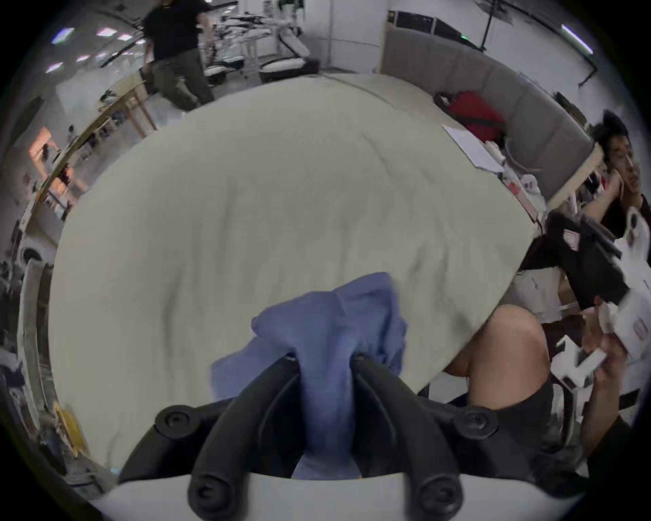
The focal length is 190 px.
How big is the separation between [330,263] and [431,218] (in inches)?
7.99

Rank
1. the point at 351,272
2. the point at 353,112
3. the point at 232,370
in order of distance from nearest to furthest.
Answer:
the point at 232,370 → the point at 351,272 → the point at 353,112

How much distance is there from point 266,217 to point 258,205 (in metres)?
0.03

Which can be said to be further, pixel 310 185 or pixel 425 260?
pixel 310 185

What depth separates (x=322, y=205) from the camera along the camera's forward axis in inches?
12.14

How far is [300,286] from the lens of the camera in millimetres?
251

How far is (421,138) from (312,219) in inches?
16.64

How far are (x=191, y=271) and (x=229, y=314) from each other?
0.10 m

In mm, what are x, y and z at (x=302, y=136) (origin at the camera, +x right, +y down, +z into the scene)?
(-56, -299, 398)

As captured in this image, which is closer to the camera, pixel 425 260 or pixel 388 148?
pixel 425 260

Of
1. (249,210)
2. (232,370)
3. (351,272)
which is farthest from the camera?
(249,210)

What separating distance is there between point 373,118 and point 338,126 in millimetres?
128

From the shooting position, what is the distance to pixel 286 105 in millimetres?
488

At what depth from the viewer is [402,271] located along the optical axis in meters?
0.26

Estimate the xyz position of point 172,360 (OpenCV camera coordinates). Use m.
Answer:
(-0.221, 0.144, 0.195)

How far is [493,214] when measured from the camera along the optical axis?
13.03 inches

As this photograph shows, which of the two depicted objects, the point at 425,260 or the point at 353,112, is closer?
the point at 425,260

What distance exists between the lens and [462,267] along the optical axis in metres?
0.27

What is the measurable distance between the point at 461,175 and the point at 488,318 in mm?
345

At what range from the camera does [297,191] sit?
0.32m

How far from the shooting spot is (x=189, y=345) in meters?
0.21

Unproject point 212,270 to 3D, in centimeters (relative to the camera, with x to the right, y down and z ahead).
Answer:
(-16.9, 1.4, 25.5)

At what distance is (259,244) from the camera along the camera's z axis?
27.5 cm
